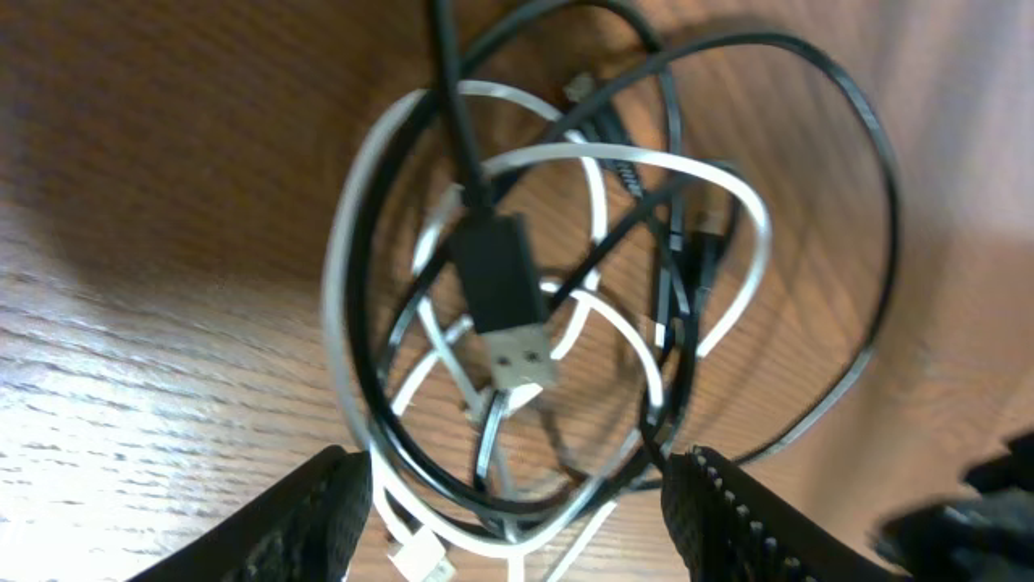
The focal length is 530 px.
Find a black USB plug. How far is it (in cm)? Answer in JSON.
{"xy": [490, 249], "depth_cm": 10.0}
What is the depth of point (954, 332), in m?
0.45
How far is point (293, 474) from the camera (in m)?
0.08
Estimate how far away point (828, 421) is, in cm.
34.1
